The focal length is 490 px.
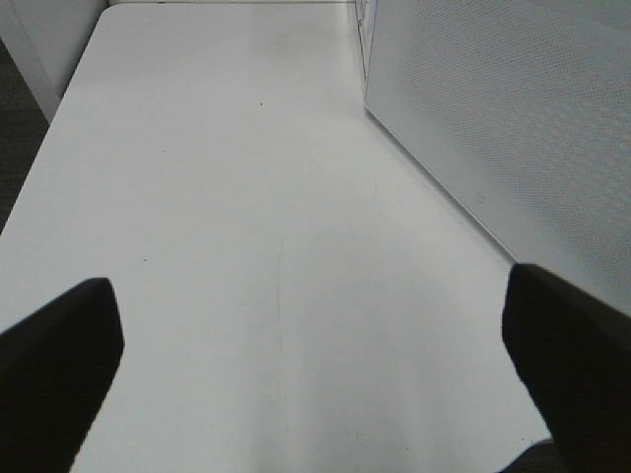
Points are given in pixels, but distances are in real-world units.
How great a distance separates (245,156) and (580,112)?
317 mm

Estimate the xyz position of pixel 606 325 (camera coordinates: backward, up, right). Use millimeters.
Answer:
(-89, -20, 53)

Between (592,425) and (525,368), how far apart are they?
0.080 ft

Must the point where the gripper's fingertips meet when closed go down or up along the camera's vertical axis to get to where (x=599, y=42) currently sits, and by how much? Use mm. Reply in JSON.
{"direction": "up", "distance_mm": 129}

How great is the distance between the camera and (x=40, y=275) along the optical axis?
424mm

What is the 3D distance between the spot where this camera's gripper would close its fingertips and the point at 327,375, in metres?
0.265

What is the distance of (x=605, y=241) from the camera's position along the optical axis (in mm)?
322

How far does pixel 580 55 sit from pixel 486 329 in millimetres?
214

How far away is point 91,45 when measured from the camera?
2.100 feet

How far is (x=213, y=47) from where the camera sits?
64.0 centimetres

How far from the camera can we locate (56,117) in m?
0.552

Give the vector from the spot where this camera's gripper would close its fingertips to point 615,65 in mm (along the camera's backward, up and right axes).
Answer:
(-152, 115, 168)

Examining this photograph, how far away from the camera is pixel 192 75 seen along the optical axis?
60.3 cm

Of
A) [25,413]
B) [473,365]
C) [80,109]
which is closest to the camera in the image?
[25,413]

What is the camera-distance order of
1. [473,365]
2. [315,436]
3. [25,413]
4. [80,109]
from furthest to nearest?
[80,109], [473,365], [315,436], [25,413]

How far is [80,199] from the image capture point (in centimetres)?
47.8

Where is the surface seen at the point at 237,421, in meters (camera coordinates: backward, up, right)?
(-0.349, -0.147, -0.054)

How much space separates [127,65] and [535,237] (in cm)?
51.1

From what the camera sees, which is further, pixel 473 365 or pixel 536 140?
pixel 473 365

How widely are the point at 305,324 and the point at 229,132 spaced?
0.246m

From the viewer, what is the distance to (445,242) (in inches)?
17.55

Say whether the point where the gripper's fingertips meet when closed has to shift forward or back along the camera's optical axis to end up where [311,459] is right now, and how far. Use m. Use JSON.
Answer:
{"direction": "forward", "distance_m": 0.213}

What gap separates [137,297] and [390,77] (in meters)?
0.312

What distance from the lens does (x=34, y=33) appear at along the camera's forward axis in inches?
21.27

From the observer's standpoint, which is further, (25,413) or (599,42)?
(599,42)

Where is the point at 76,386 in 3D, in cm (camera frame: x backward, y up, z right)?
(-10.2, -3.6, -4.9)

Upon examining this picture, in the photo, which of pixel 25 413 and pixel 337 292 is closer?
pixel 25 413
